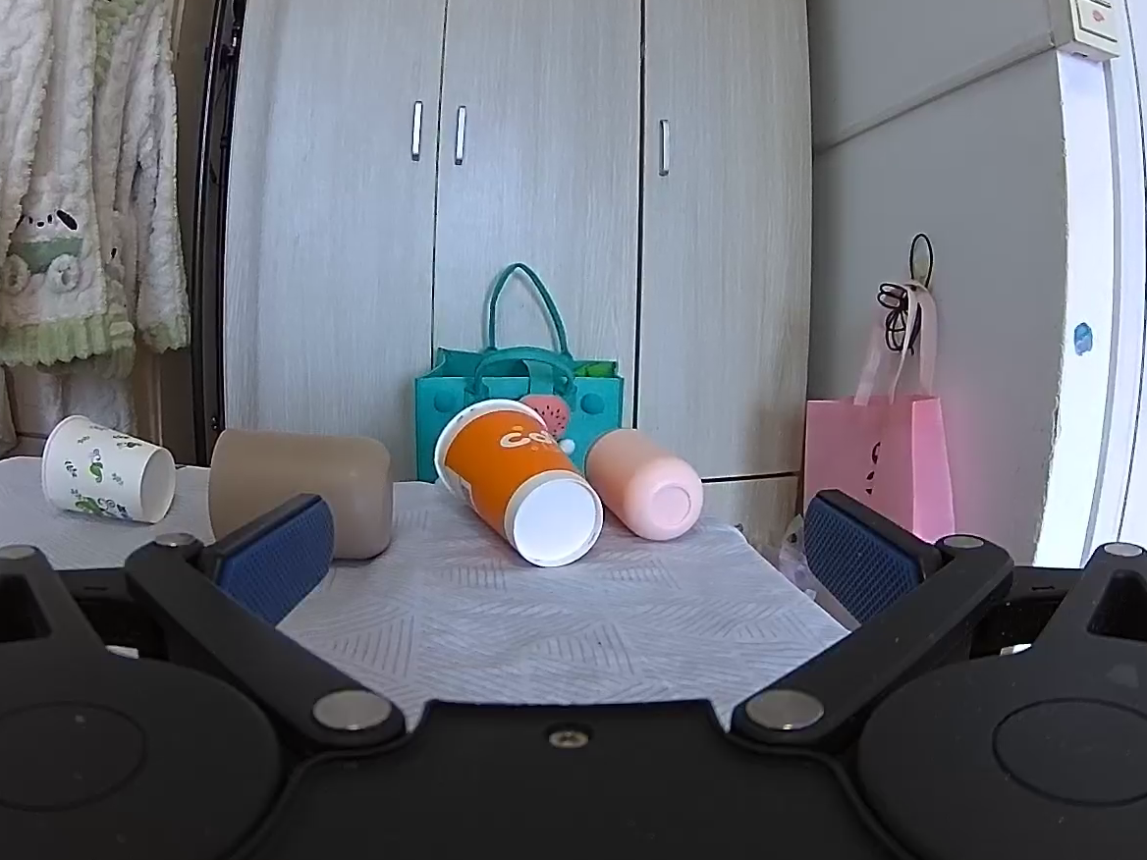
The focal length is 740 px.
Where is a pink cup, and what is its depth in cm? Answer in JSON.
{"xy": [646, 482], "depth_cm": 47.9}
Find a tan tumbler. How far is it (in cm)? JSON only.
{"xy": [299, 461], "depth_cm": 40.3}
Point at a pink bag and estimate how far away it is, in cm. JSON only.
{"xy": [882, 460], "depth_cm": 97.6}
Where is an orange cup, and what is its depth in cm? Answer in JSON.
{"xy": [518, 482], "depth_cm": 43.7}
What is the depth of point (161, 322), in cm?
102.7
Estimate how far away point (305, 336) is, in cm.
115.0
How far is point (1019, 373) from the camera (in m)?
0.78
